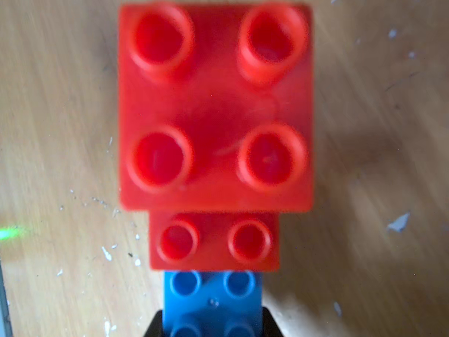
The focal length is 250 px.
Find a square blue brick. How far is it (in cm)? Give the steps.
Pixel: (213, 302)
Edges: (163, 314), (261, 314)
Apparent span = 261 - 163 = 98 px
Real span ~ 2.9 cm
Distance from the camera = focal length * real span / apparent span = 250 * 2.9 / 98 = 7.4 cm
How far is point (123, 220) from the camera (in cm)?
16.7
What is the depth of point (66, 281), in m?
0.204
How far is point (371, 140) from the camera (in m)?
0.093
